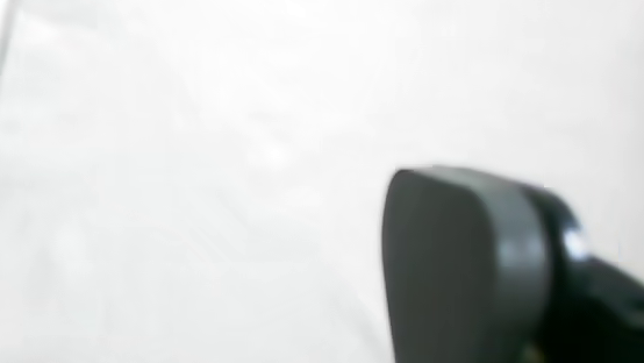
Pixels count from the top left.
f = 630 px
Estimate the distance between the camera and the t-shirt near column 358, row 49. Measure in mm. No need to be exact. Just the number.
270

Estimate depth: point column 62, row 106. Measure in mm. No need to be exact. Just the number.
208

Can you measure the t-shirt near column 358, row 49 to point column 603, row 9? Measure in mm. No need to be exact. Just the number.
140

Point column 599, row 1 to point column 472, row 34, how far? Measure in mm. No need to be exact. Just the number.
78

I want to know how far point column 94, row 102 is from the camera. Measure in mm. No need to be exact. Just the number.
214

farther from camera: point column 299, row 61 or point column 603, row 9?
point column 603, row 9

